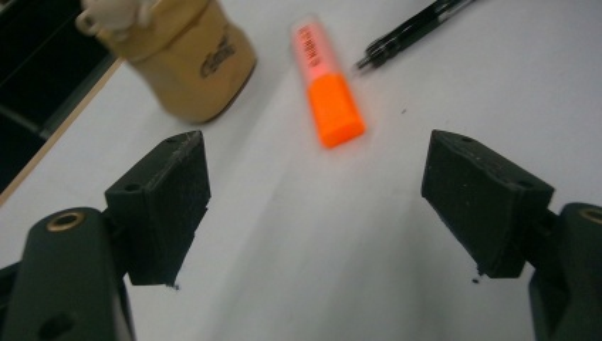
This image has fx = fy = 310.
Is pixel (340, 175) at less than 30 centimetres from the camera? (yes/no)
yes
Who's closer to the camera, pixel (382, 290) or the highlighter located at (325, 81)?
pixel (382, 290)
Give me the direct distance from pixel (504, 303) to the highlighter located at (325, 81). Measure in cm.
13.0 centimetres
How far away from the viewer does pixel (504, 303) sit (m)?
0.099 metres
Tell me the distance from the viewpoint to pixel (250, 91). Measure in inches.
8.9 inches
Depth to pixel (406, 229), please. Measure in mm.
125 millimetres
